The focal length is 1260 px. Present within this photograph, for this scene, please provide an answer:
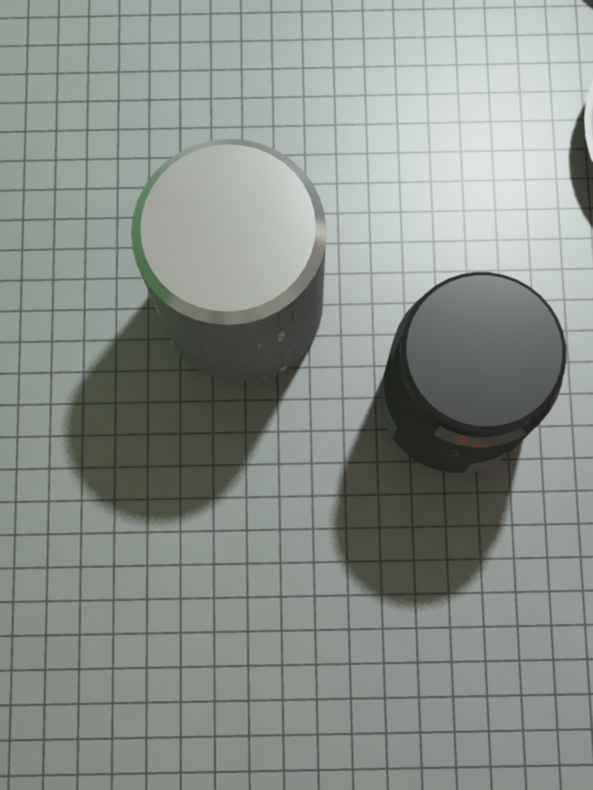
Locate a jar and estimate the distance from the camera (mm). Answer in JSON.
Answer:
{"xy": [472, 371], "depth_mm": 473}

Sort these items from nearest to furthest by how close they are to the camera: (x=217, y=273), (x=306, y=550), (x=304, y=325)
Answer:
(x=217, y=273) → (x=304, y=325) → (x=306, y=550)

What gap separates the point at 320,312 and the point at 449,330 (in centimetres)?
8.8

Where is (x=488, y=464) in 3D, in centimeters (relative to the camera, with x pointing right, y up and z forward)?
(8.4, -3.1, 54.9)

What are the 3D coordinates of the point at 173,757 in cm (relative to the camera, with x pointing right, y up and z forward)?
(-5.3, -15.6, 54.0)

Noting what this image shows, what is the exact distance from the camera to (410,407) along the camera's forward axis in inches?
19.27

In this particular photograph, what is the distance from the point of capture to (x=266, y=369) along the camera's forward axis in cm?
55.3

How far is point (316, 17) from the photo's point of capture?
0.61 metres

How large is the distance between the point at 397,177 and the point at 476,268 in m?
0.06

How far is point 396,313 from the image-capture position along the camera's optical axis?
579mm

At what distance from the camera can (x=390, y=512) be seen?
560mm

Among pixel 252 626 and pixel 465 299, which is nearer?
pixel 465 299

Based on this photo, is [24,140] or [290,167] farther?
[24,140]

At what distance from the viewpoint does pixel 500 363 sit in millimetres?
474

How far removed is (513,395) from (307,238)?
0.319 ft

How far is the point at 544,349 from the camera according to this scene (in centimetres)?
47.5

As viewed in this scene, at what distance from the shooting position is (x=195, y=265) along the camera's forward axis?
46.9 cm

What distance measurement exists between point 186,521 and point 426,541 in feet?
0.35
